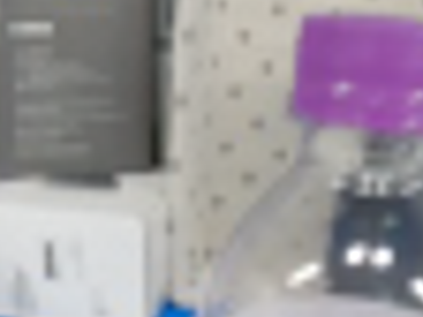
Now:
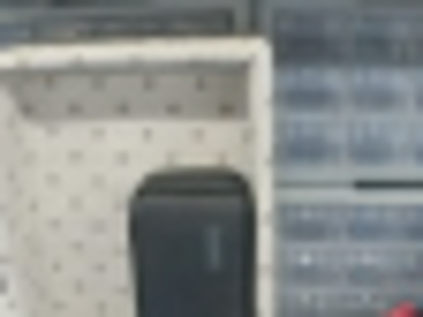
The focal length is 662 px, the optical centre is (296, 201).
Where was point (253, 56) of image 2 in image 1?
out of view
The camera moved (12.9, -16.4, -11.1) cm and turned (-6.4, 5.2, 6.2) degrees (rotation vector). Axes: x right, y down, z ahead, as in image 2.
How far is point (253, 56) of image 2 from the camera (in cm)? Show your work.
In image 1: out of view, so can't triangulate
Estimated depth: about 49.8 cm
